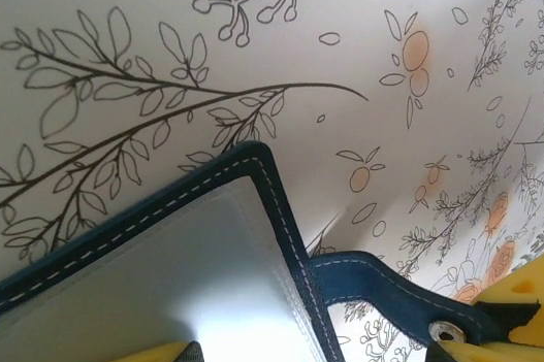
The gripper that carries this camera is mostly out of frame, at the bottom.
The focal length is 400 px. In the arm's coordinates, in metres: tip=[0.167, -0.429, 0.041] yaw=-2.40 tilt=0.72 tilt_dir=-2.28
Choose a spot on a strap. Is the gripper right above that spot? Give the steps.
Strap: at (380, 284)
Spot straight below the gripper: (264, 319)
Error right in the picture ≈ 0.033 m
Error up in the picture ≈ 0.002 m
Picture right, in the arm's axes = (cos(yaw), sin(yaw)) = (cos(-2.40), sin(-2.40)) = (-0.737, -0.675)
Picture up, in the arm's axes = (-sin(yaw), cos(yaw)) = (0.675, -0.737)
Move = error right * picture right + error up * picture up = 0.033 * (-0.737, -0.675) + 0.002 * (0.675, -0.737) = (-0.023, -0.024) m
Goal = tip + move = (0.167, -0.429) + (-0.023, -0.024) = (0.144, -0.453) m
Length of the move = sqrt((-0.023)^2 + (-0.024)^2) = 0.033 m
Lined up (within 0.02 m)? 0.033 >= 0.02, so no
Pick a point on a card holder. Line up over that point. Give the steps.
Card holder: at (283, 222)
Spot straight below the gripper: (264, 319)
Error right in the picture ≈ 0.007 m
Error up in the picture ≈ 0.026 m
Picture right, in the arm's axes = (cos(yaw), sin(yaw)) = (cos(-2.40), sin(-2.40)) = (-0.737, -0.675)
Picture up, in the arm's axes = (-sin(yaw), cos(yaw)) = (0.675, -0.737)
Move = error right * picture right + error up * picture up = 0.007 * (-0.737, -0.675) + 0.026 * (0.675, -0.737) = (0.012, -0.024) m
Goal = tip + move = (0.167, -0.429) + (0.012, -0.024) = (0.179, -0.453) m
Length of the move = sqrt(0.012^2 + (-0.024)^2) = 0.027 m
Lined up before the move (within 0.02 m)? 0.027 >= 0.02, so no
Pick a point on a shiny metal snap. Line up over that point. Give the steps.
Shiny metal snap: at (447, 332)
Spot straight below the gripper: (264, 319)
Error right in the picture ≈ 0.035 m
Error up in the picture ≈ -0.003 m
Picture right, in the arm's axes = (cos(yaw), sin(yaw)) = (cos(-2.40), sin(-2.40)) = (-0.737, -0.675)
Picture up, in the arm's axes = (-sin(yaw), cos(yaw)) = (0.675, -0.737)
Move = error right * picture right + error up * picture up = 0.035 * (-0.737, -0.675) + (-0.003) * (0.675, -0.737) = (-0.028, -0.021) m
Goal = tip + move = (0.167, -0.429) + (-0.028, -0.021) = (0.139, -0.450) m
Length of the move = sqrt((-0.028)^2 + (-0.021)^2) = 0.035 m
Lined up before the move (within 0.02 m)? 0.035 >= 0.02, so no
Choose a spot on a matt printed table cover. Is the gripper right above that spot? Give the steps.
Matt printed table cover: at (231, 26)
Spot straight below the gripper: (264, 319)
Error right in the picture ≈ -0.002 m
Error up in the picture ≈ 0.072 m
Picture right, in the arm's axes = (cos(yaw), sin(yaw)) = (cos(-2.40), sin(-2.40)) = (-0.737, -0.675)
Picture up, in the arm's axes = (-sin(yaw), cos(yaw)) = (0.675, -0.737)
Move = error right * picture right + error up * picture up = -0.002 * (-0.737, -0.675) + 0.072 * (0.675, -0.737) = (0.050, -0.052) m
Goal = tip + move = (0.167, -0.429) + (0.050, -0.052) = (0.217, -0.481) m
Length of the move = sqrt(0.050^2 + (-0.052)^2) = 0.072 m
Lined up (within 0.02 m)? 0.072 >= 0.02, so no
